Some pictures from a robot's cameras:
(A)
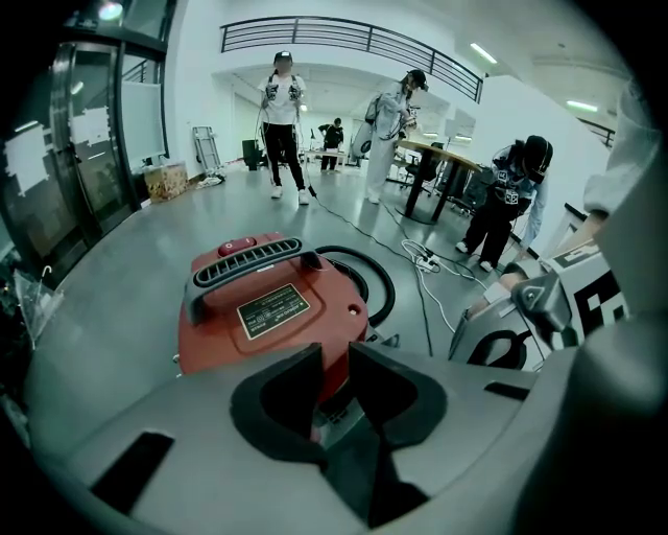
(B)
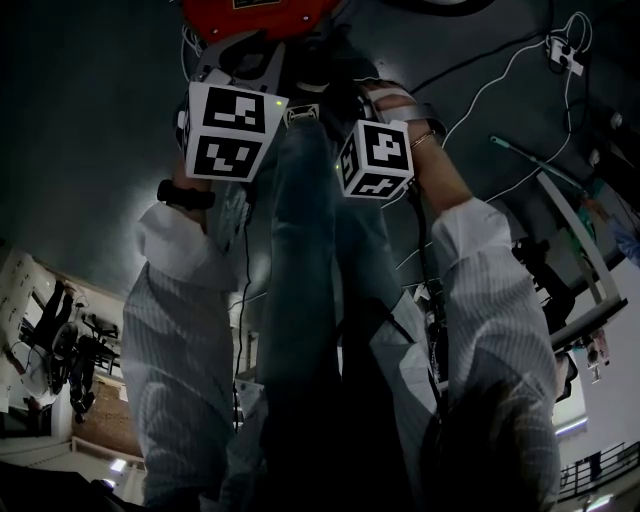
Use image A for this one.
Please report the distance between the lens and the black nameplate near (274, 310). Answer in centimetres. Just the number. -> 14.1
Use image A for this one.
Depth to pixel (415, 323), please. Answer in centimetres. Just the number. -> 64.7
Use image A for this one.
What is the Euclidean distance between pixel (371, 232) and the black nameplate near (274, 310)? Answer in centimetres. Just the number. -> 122.8
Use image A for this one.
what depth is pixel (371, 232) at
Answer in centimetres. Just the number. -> 126.6
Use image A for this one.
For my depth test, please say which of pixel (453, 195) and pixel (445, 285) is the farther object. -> pixel (453, 195)
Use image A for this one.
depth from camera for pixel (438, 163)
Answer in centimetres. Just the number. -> 263.4
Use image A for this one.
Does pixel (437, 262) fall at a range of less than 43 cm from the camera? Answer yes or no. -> No
